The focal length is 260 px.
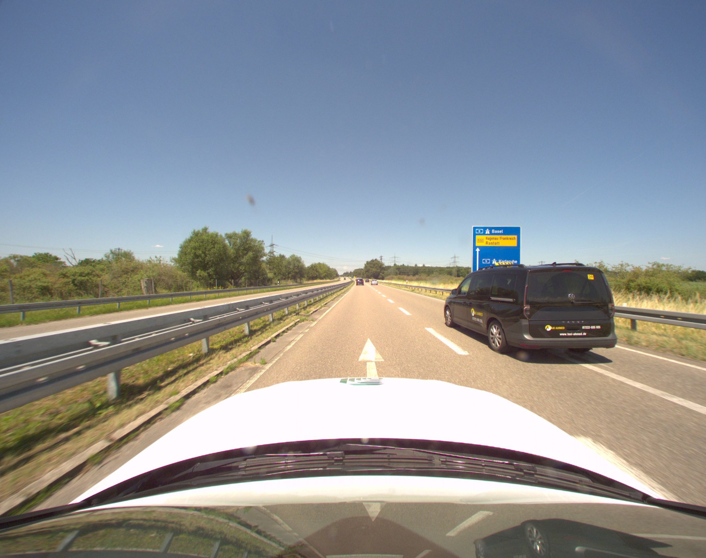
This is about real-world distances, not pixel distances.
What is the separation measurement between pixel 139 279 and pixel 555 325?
38.5m

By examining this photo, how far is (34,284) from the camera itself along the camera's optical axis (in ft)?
65.4

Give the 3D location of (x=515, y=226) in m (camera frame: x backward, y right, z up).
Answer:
(-18.10, 10.80, 3.43)

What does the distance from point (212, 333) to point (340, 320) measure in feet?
16.6

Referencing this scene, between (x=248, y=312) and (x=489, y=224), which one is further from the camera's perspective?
(x=489, y=224)

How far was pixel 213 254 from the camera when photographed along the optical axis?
40817 mm

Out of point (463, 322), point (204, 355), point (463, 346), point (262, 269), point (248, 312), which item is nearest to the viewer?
point (204, 355)

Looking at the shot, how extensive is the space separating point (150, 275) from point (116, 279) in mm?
4086

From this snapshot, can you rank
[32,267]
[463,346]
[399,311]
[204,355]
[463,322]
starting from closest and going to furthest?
[204,355] < [463,346] < [463,322] < [399,311] < [32,267]

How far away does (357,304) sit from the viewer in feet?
51.5

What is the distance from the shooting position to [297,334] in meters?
7.32

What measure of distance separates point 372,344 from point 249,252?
5758 cm

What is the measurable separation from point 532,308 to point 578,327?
2.15 ft

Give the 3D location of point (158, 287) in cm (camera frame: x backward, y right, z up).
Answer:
(-3129, -2365, -112)

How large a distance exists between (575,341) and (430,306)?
10325 mm

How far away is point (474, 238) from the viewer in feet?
60.2

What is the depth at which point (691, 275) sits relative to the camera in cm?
2946

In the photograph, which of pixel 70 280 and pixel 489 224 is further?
pixel 70 280

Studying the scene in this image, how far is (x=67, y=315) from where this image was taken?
11.5m

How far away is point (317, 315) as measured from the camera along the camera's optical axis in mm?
11411

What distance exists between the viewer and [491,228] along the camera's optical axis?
18.2m

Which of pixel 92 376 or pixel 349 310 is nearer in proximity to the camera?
pixel 92 376

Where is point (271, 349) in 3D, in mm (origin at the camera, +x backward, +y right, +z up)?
(-5716, -1861, -1541)
